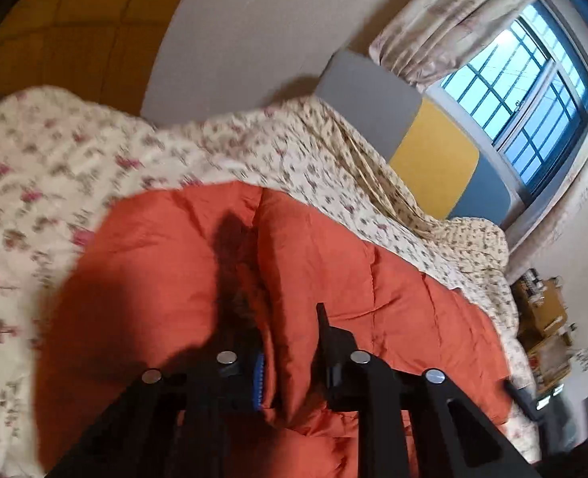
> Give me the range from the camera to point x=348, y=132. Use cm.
79.1
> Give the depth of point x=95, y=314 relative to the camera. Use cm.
8.5
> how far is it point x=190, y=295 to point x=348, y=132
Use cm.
81.9
